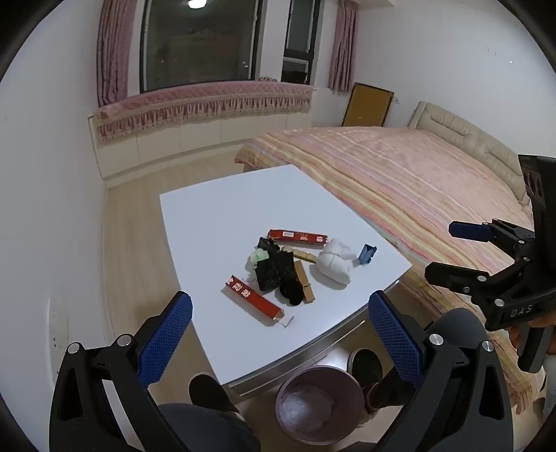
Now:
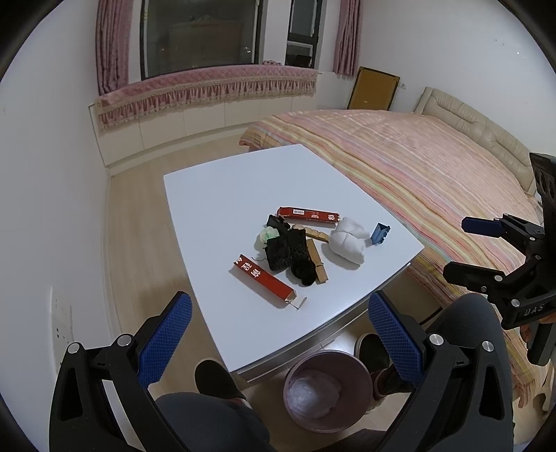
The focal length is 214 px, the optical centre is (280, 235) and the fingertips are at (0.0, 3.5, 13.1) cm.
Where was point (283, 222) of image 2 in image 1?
[273, 244]
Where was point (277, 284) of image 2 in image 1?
[266, 303]
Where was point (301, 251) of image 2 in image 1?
[289, 272]
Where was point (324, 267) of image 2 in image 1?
[311, 288]
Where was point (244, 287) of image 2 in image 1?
[235, 306]
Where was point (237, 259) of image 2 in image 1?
[229, 280]
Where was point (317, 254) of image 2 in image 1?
[305, 275]
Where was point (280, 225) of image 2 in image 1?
[270, 247]
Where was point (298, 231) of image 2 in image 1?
[287, 254]
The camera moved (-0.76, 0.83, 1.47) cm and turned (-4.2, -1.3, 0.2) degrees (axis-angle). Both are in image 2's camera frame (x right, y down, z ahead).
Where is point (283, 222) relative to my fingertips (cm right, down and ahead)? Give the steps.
In image 1: (273, 244)
Lens distortion: small
Without the rotation = (273, 244) rotated by (4.2, 1.3, -0.2) degrees = (278, 228)
Parallax in y = 228 − 222 = 6 px, too small to triangulate
Depth ≈ 31.5 cm
Right of the camera = (x − centre x) × depth / focal length = (283 − 280) × 31.5 / 214 = 0.4 cm
Down from the camera = (y − centre y) × depth / focal length = (222 − 235) × 31.5 / 214 = -1.9 cm
From the fingertips = (right, down, depth) − fingertips = (0.4, -1.9, 31.5) − (0.0, 3.5, 13.1) = (0.4, -5.4, 18.4) cm
Between the fingers? no
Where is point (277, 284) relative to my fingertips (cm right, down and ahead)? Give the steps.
In image 1: (266, 303)
Lens distortion: small
Without the rotation = (266, 303) rotated by (4.2, 1.3, -0.2) degrees = (271, 286)
Parallax in x = 271 − 277 = -6 px, too small to triangulate
Depth ≈ 23.3 cm
Right of the camera = (x − centre x) × depth / focal length = (277 − 280) × 23.3 / 214 = -0.3 cm
Down from the camera = (y − centre y) × depth / focal length = (284 − 235) × 23.3 / 214 = 5.3 cm
From the fingertips = (right, down, depth) − fingertips = (-0.3, 5.3, 23.3) − (0.0, 3.5, 13.1) = (-0.3, 1.8, 10.2) cm
Between the fingers? no
